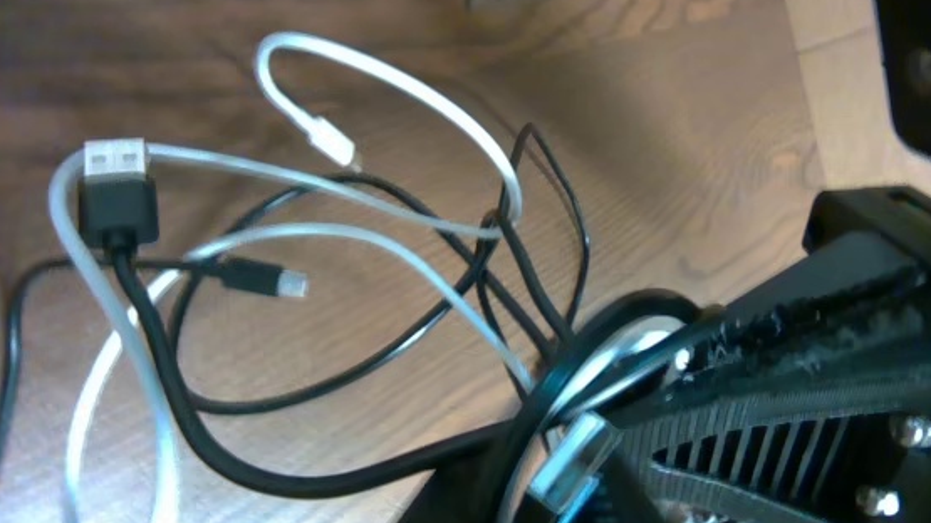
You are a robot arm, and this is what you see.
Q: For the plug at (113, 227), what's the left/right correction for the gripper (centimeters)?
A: Left: 9.9 cm
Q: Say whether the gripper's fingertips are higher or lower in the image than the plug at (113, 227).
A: Lower
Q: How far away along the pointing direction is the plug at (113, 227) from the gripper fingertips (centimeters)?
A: 4.9 cm
